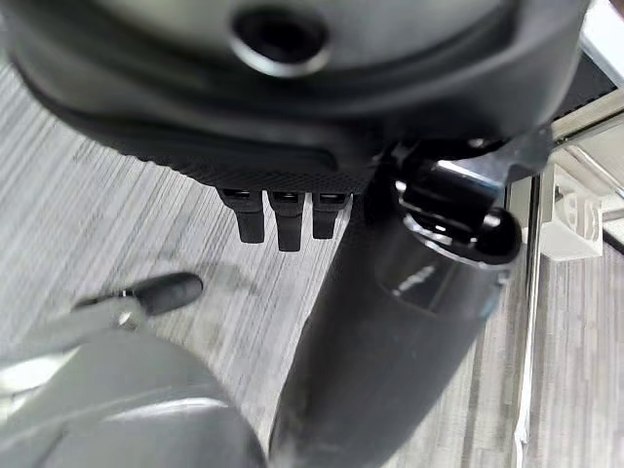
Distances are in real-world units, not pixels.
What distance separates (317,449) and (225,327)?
0.56 metres

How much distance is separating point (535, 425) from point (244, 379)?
915 millimetres

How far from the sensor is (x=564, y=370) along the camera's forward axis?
0.98 metres

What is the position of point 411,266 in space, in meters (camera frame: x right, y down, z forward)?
(0.023, 0.006, 0.079)

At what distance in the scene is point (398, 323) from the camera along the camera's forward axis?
86 millimetres

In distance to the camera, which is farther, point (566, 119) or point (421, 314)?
point (566, 119)

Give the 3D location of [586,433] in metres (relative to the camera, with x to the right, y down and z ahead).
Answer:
(0.888, 0.644, 0.987)

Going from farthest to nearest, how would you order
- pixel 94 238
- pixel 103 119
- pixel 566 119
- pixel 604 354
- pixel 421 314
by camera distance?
pixel 604 354 > pixel 566 119 > pixel 94 238 > pixel 421 314 > pixel 103 119

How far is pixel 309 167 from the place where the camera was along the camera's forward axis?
0.07 m

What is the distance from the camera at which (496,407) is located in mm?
865

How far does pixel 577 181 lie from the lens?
0.92 meters

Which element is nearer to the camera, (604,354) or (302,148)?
(302,148)

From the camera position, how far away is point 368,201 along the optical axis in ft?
0.29

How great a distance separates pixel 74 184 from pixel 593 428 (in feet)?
5.42

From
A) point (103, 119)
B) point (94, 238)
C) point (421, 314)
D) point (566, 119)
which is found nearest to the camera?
point (103, 119)

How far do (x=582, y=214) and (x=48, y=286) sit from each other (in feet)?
4.65

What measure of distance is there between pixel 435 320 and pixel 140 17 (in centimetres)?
8.8

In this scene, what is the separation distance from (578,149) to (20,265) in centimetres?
143.3

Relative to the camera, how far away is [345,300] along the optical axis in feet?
0.32

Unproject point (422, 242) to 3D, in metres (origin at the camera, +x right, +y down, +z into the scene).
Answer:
(0.025, -0.001, 0.076)

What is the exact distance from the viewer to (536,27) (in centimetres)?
4.5

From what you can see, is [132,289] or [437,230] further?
[132,289]

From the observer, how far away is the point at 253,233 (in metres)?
0.15
